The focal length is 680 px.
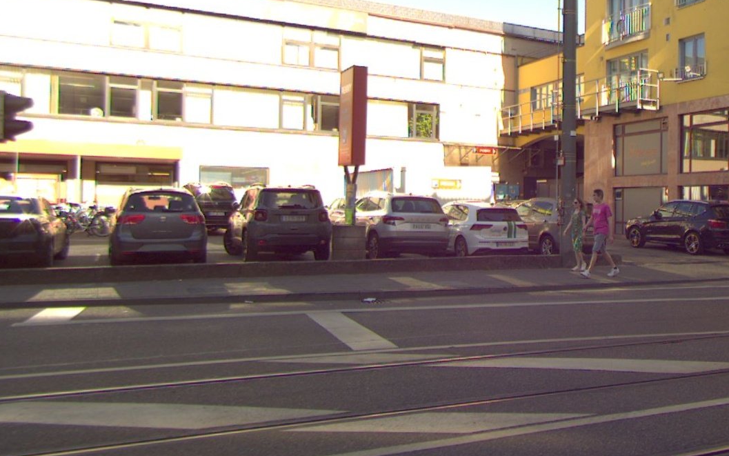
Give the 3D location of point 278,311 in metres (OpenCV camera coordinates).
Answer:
(-1.18, 1.14, 10.16)

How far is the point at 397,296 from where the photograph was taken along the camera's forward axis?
12208 mm

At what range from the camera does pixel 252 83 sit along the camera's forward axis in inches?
1280

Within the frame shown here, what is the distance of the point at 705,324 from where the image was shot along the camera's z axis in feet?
27.3

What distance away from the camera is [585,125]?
95.6ft

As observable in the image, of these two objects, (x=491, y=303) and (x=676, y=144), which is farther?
(x=676, y=144)

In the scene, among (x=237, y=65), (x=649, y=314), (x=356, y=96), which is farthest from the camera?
(x=237, y=65)

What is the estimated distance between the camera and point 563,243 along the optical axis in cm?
1610

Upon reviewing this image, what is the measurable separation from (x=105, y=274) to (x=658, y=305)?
9529mm

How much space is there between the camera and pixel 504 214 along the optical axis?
16.5 metres

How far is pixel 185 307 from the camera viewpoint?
35.1ft

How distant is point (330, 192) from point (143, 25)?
10.7 metres

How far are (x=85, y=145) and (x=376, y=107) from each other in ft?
43.7

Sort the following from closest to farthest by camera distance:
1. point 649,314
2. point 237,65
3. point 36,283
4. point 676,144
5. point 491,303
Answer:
point 649,314
point 491,303
point 36,283
point 676,144
point 237,65

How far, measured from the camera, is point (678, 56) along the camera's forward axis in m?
23.8

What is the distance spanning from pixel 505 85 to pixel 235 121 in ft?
47.4

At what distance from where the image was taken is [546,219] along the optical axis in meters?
17.8

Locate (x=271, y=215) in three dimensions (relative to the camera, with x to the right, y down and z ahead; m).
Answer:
(-1.88, -0.26, 14.79)

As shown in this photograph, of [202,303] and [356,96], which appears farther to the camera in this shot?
[356,96]

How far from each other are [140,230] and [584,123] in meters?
21.3

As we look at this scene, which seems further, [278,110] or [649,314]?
[278,110]

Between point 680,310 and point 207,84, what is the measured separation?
26445mm

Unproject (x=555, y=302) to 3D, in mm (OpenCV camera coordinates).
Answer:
(3107, 1182, 10792)
